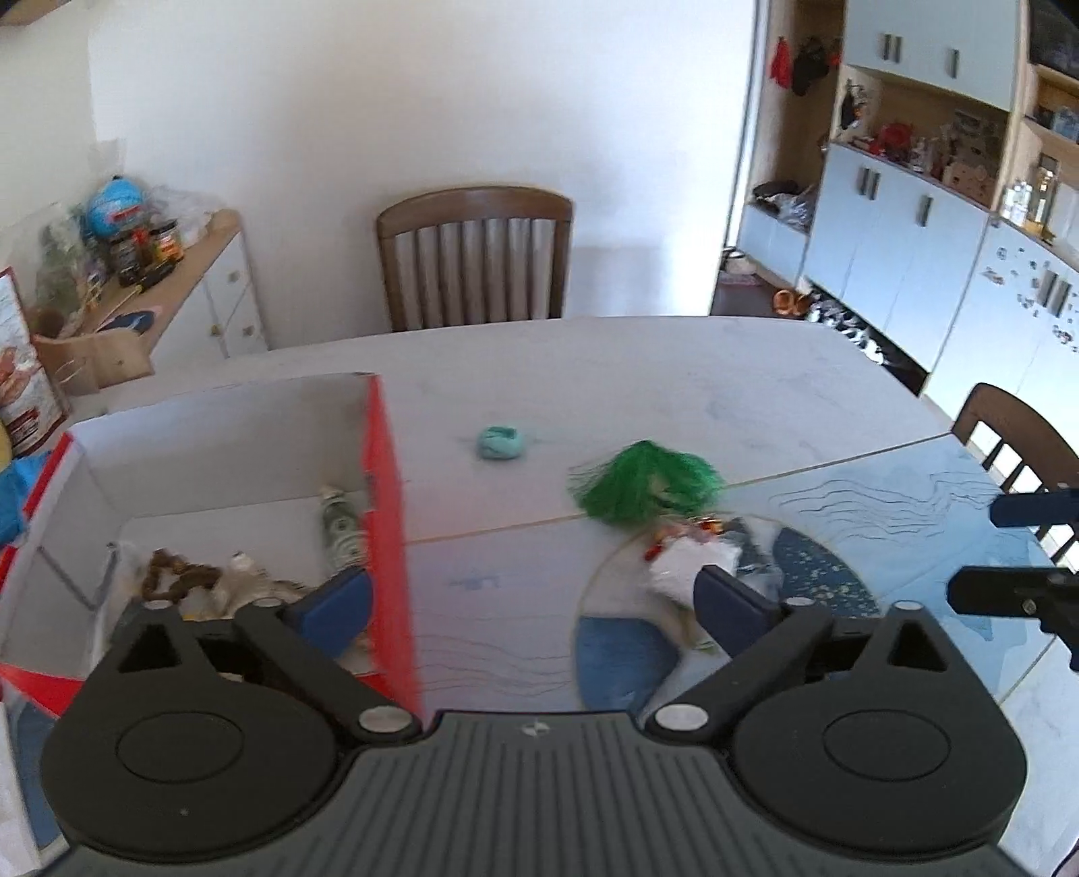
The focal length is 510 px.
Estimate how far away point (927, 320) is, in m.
1.684
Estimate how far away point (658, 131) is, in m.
1.081
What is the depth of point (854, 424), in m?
0.492
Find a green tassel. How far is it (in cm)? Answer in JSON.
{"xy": [646, 482], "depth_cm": 36.7}
